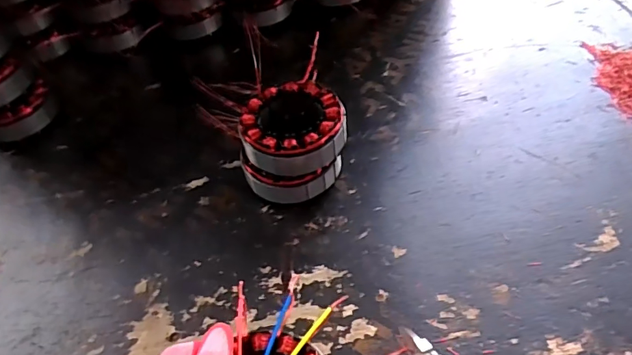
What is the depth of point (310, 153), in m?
0.38
